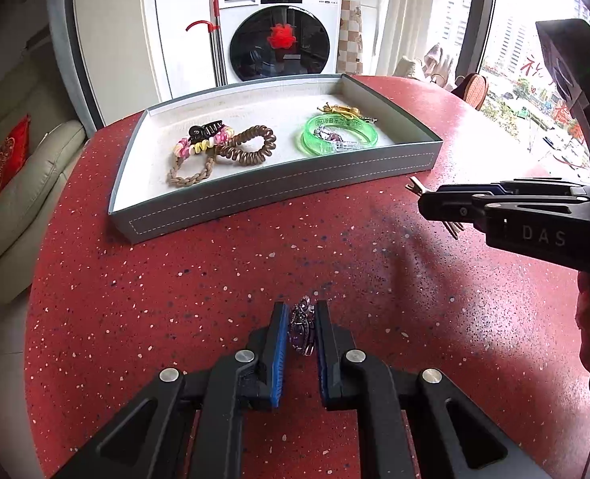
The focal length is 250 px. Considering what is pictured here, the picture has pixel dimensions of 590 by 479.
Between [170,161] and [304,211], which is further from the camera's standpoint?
[170,161]

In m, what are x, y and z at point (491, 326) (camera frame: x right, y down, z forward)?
(0.136, 0.060, 0.124)

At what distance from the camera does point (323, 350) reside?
7.9 cm

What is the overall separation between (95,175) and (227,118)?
0.621 feet

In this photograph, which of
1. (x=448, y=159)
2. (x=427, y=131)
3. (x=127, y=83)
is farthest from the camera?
(x=127, y=83)

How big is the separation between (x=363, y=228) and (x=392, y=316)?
68 millimetres

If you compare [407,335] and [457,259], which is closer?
[407,335]

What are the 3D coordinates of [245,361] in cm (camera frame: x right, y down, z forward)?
(-1.6, 4.0, 7.2)

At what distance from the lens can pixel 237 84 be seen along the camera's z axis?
27.9 cm

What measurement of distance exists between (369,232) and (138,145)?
250mm

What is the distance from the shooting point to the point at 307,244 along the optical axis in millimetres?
165

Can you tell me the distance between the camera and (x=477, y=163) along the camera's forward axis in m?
0.240

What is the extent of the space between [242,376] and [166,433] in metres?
0.032

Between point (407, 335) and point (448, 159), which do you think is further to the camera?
point (448, 159)

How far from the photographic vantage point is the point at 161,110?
0.859 ft

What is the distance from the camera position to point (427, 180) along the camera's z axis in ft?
0.690

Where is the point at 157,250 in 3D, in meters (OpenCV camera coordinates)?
(-0.102, 0.007, 0.162)

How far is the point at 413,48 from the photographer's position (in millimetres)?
805

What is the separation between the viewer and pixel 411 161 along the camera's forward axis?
0.200m

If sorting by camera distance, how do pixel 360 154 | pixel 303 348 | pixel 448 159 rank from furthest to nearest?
pixel 448 159
pixel 360 154
pixel 303 348

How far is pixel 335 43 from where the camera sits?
0.971 m

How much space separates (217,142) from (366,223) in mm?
146

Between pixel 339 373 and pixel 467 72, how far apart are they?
4.372ft
